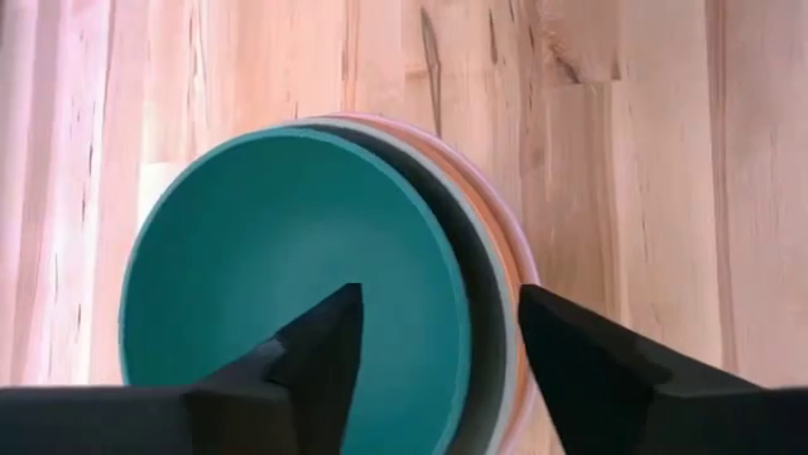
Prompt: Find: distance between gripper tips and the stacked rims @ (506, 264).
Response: 4.0 cm

